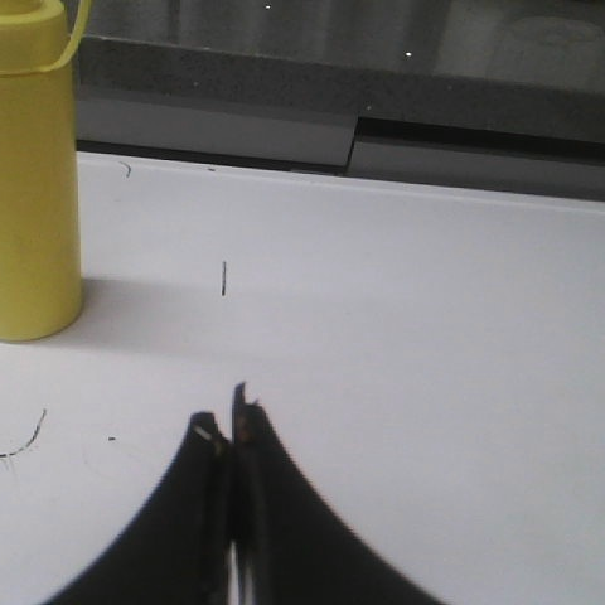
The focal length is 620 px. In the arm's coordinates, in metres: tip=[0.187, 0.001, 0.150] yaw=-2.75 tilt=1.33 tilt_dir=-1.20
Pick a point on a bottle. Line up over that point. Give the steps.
Bottle: at (6, 177)
Spot straight below the gripper: below the picture
Error right in the picture ≈ -0.093 m
Error up in the picture ≈ 0.174 m
Picture right, in the arm's axes = (cos(yaw), sin(yaw)) = (cos(-2.75), sin(-2.75)) = (-0.924, -0.382)
Picture up, in the arm's axes = (-sin(yaw), cos(yaw)) = (0.382, -0.924)
Move = error right × picture right + error up × picture up = -0.093 × (-0.924, -0.382) + 0.174 × (0.382, -0.924) = (0.152, -0.125) m
New position = tip + move = (0.187, 0.001) + (0.152, -0.125) = (0.339, -0.124) m
Distance to move = √(0.152² + (-0.125)²) = 0.197 m
Lined up to begin with (within 0.02 m)? 0.197 ≥ 0.02, so no
